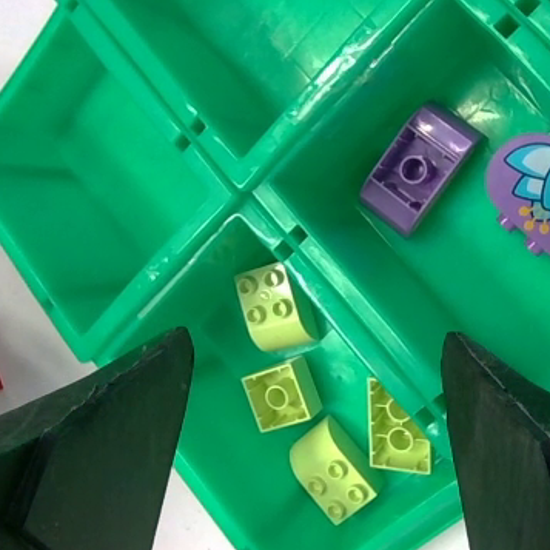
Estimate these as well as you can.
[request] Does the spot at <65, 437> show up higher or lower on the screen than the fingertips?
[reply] lower
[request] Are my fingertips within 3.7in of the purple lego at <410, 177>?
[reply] no
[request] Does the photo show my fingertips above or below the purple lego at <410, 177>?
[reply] below
